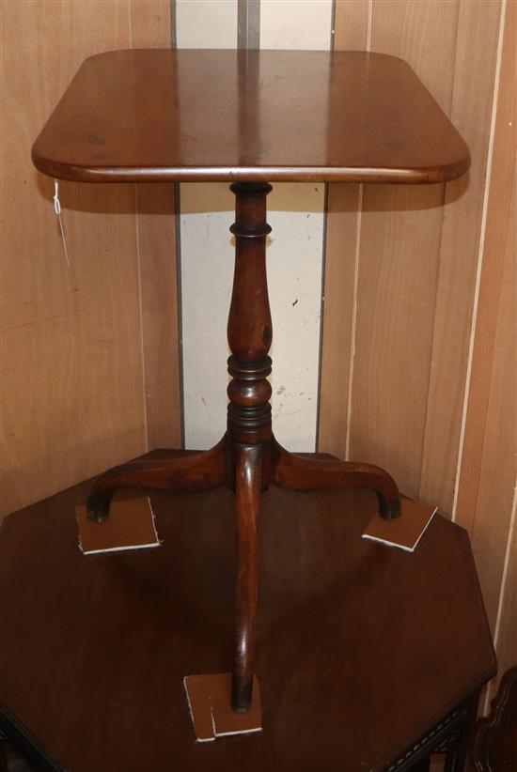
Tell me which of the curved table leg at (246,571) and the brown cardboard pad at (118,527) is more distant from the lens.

the brown cardboard pad

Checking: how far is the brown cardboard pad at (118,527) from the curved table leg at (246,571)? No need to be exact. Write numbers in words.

one foot

